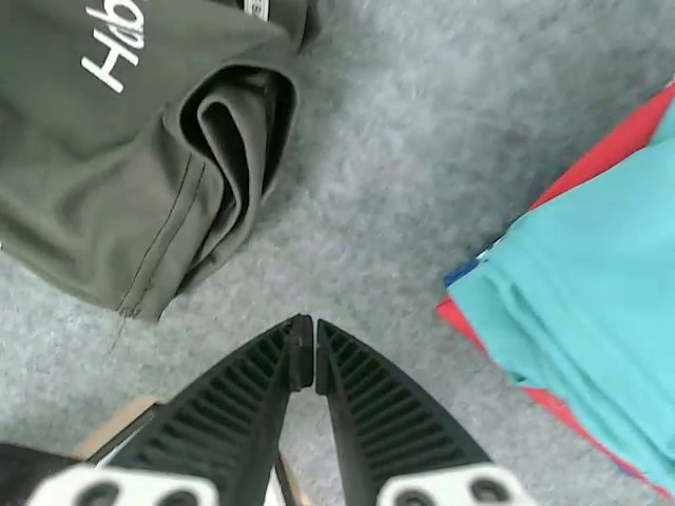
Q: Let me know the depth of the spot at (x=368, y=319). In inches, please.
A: Estimated at 9.9 inches.
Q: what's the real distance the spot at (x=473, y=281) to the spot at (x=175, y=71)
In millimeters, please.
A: Approximately 158 millimeters.
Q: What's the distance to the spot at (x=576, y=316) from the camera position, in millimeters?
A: The depth is 181 millimeters.
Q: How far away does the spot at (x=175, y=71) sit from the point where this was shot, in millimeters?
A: The spot at (x=175, y=71) sits about 208 millimeters away.
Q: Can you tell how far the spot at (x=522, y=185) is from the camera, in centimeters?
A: Its depth is about 23.2 centimeters.
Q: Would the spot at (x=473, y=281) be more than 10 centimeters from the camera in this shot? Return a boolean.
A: True
